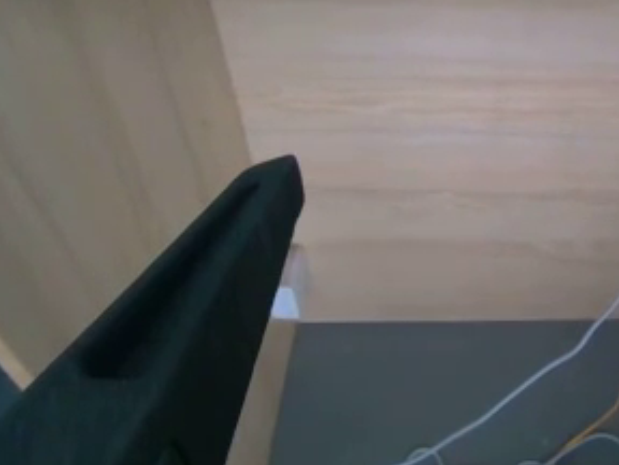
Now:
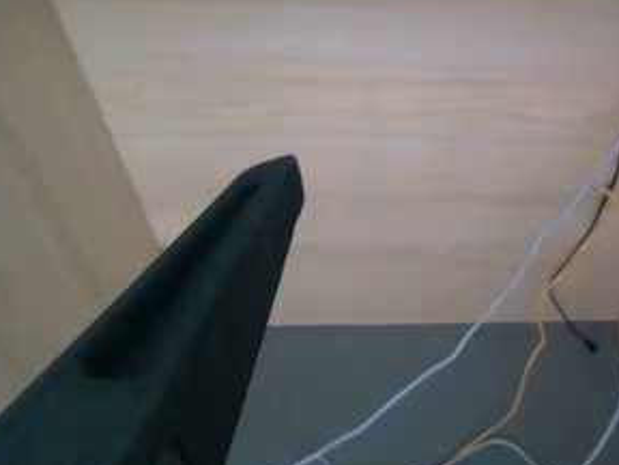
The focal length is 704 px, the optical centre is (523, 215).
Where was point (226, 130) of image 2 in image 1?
[356, 128]
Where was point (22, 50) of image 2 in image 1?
[190, 48]
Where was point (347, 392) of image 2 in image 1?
[449, 389]
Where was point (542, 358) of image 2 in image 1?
out of view
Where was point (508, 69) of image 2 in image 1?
out of view
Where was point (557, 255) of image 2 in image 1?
out of view
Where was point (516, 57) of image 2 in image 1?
out of view
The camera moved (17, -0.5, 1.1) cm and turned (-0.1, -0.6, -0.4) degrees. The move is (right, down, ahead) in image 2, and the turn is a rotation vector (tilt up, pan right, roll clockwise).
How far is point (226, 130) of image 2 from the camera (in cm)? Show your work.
Same point in image 1: (356, 128)
Lens distortion: small
Corrected for the turn = (356, 128) rotated by (0.1, 0.6, 0.4) degrees = (364, 126)
Shift in x = 364 - 226 = 138 px
Pixels from centre = 364 - 523 = -159 px
Depth = (focal length * move right - pixels from centre * move ahead) / shift = (704 * 17 - (-159) * 1.1) / 138 = (11968 - (-174.9)) / 138 = 12142.9 / 138 = 88.0 cm
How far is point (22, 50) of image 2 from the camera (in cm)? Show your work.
Same point in image 1: (190, 48)
Lens distortion: too large to triangulate
Depth by eye ~ 67.9 cm
